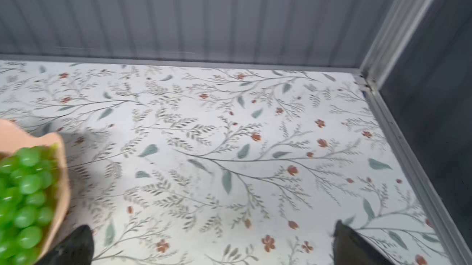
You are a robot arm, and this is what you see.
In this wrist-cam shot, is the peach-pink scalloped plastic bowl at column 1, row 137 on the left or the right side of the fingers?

It's left for the peach-pink scalloped plastic bowl at column 1, row 137.

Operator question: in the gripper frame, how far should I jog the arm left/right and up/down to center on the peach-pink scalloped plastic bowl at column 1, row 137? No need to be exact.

The in-plane displacement from the gripper axis to the peach-pink scalloped plastic bowl at column 1, row 137 amounts to 0.29 metres to the left and 0.11 metres down.

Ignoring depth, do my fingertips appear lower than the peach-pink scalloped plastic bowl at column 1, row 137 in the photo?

Yes.

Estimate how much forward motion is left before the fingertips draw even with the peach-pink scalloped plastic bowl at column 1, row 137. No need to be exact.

0.22 metres in the pointing direction.

